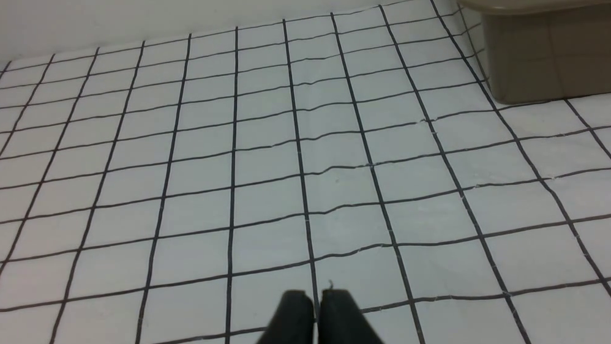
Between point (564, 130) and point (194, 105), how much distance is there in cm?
28.1

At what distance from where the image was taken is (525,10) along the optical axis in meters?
0.33

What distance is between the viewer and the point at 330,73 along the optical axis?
0.47 meters

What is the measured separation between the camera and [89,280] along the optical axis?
1.065ft

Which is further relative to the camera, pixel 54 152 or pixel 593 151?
pixel 54 152

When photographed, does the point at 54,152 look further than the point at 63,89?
No

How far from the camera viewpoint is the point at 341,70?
477 mm

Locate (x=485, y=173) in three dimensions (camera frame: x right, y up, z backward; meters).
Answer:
(0.114, -0.001, -0.350)

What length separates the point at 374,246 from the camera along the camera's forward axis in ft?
1.03

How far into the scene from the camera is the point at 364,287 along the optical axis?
0.959 ft

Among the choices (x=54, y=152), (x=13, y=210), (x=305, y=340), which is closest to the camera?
(x=305, y=340)

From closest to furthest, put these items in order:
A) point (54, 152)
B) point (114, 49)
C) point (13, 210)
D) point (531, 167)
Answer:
point (531, 167) → point (13, 210) → point (54, 152) → point (114, 49)

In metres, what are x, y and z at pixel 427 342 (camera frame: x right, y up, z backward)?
(0.059, -0.082, -0.263)

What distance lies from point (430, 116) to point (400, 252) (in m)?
0.14

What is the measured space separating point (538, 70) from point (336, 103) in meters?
0.15

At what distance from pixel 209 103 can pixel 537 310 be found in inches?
11.87

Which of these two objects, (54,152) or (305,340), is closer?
(305,340)

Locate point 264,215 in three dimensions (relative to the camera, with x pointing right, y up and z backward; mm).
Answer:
(-26, -27, -348)

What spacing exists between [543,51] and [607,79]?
57mm

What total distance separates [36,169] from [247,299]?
224 mm

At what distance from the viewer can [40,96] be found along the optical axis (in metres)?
0.51

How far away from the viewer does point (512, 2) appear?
0.33 meters

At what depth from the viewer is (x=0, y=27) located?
0.56 metres
